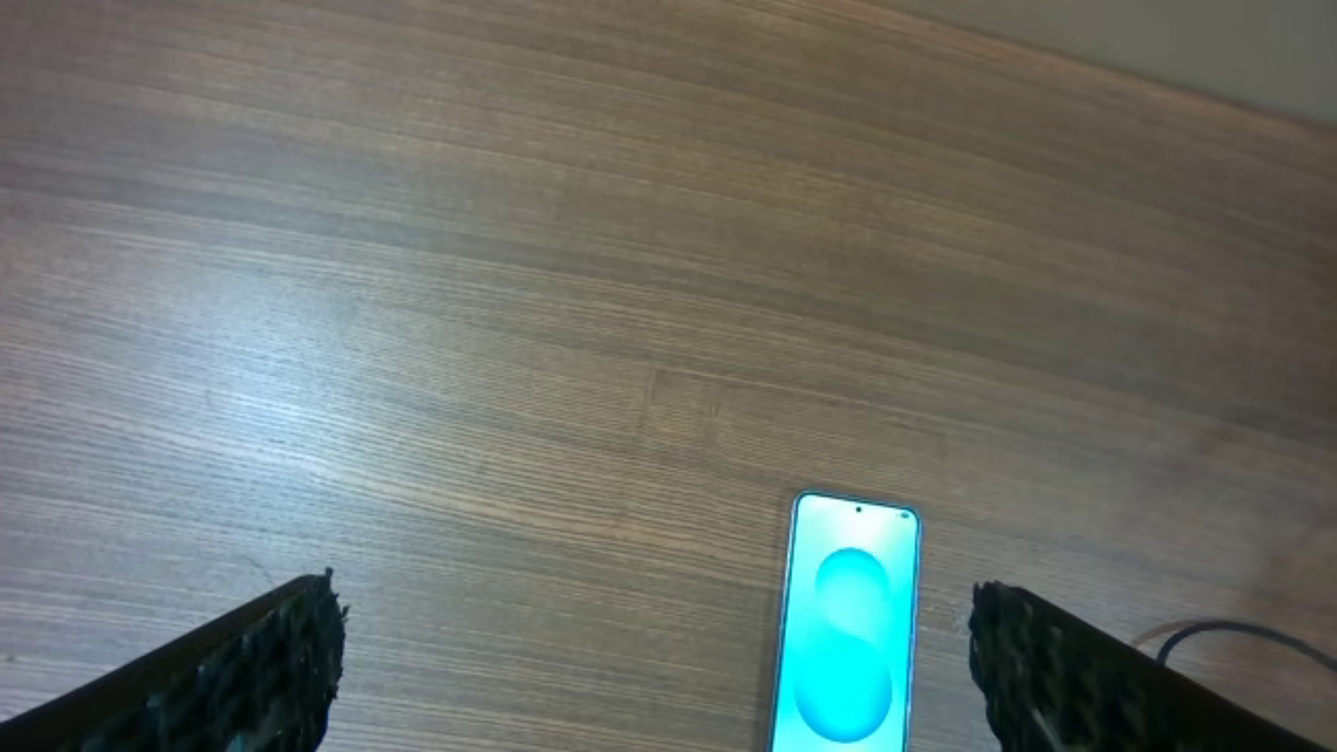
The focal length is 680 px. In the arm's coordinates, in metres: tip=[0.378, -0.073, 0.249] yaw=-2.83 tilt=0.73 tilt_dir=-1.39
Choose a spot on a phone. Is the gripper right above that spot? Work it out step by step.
Phone: at (851, 575)
Spot straight below the gripper: (606, 577)
Offset right in the image ≈ 0.128 m
Offset up in the image ≈ 0.002 m
Image right, in the arm's axes = (cos(yaw), sin(yaw)) = (cos(-2.83), sin(-2.83)) = (-0.952, -0.307)
Image up, in the arm's axes = (-sin(yaw), cos(yaw)) = (0.307, -0.952)
Move = offset right · image right + offset up · image up = 0.128 · (-0.952, -0.307) + 0.002 · (0.307, -0.952) = (-0.121, -0.041) m
Goal = tip + move = (0.378, -0.073) + (-0.121, -0.041) = (0.257, -0.114) m
Length of the move = √((-0.121)² + (-0.041)²) = 0.128 m
Lined up (within 0.02 m)? 0.128 ≥ 0.02, so no
